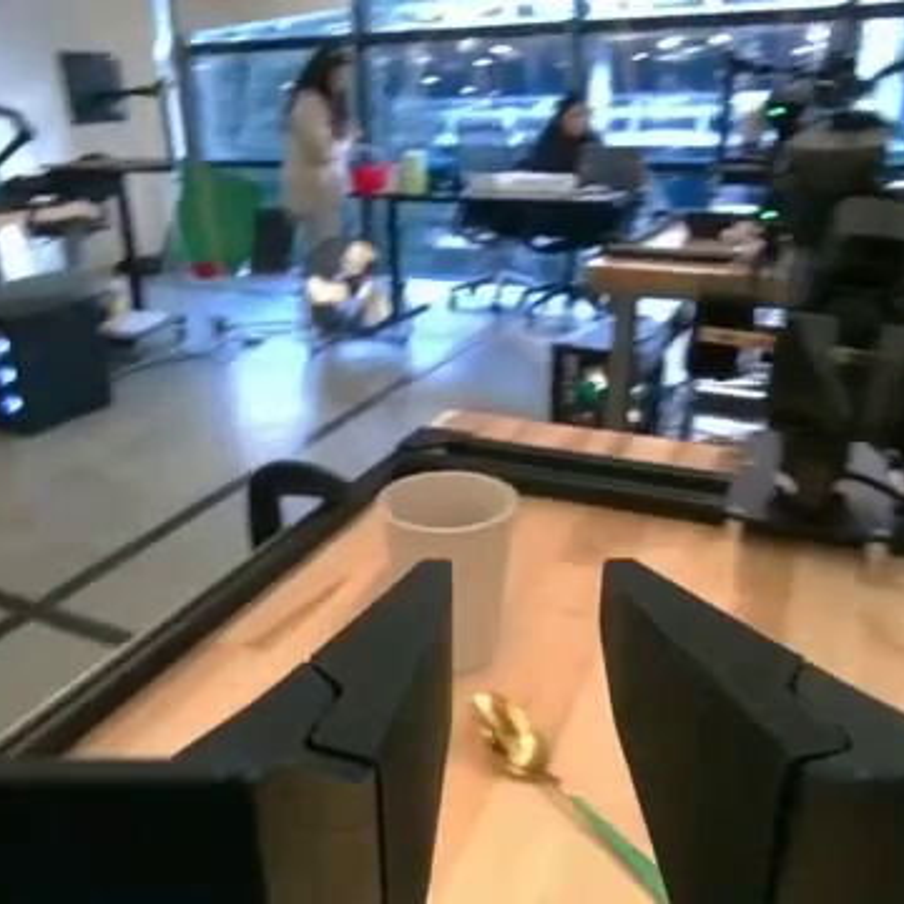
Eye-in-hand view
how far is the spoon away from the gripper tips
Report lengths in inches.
About 14.4 in.
